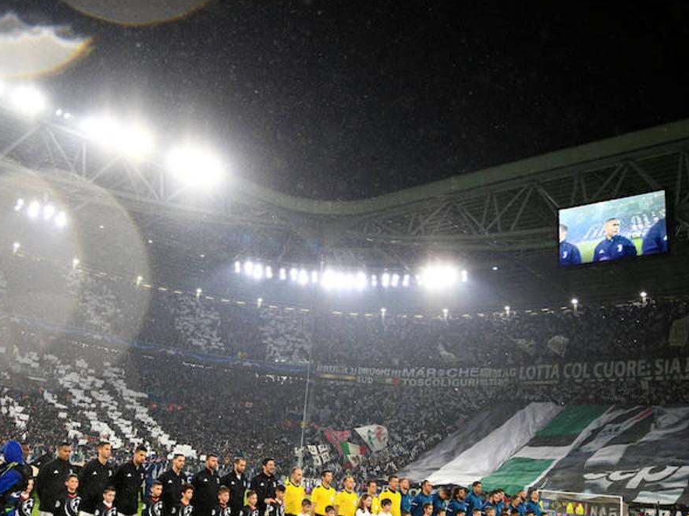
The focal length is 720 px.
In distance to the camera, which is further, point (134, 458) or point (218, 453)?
point (218, 453)

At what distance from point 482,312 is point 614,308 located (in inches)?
305

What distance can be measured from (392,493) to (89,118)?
614 inches

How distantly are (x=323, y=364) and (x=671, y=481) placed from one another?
23045 millimetres

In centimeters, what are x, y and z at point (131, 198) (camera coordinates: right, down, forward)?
(-751, -210, 2475)

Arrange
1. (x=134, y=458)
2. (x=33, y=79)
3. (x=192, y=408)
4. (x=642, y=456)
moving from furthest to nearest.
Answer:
(x=192, y=408) → (x=642, y=456) → (x=33, y=79) → (x=134, y=458)

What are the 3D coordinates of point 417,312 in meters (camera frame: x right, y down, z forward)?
(4.81, 3.64, 47.89)

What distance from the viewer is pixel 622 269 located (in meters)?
38.8

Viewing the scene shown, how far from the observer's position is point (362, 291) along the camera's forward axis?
47806 mm

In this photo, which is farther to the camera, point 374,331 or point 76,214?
point 374,331

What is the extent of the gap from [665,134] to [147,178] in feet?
56.9

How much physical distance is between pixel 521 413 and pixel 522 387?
7.31ft

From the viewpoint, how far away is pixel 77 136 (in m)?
22.4

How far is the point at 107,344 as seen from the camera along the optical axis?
44.5 m

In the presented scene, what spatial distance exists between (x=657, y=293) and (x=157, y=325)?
2998 cm

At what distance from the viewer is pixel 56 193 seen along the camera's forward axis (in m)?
26.6

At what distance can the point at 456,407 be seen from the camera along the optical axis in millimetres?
44620

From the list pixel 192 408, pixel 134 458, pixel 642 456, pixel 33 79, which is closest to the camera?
pixel 134 458

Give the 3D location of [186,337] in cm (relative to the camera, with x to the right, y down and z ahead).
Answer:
(-1058, 529, 4713)

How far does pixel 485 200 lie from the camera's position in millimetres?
27841

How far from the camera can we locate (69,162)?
2311cm

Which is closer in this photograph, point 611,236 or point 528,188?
point 611,236

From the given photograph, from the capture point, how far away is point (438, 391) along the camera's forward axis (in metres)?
45.7
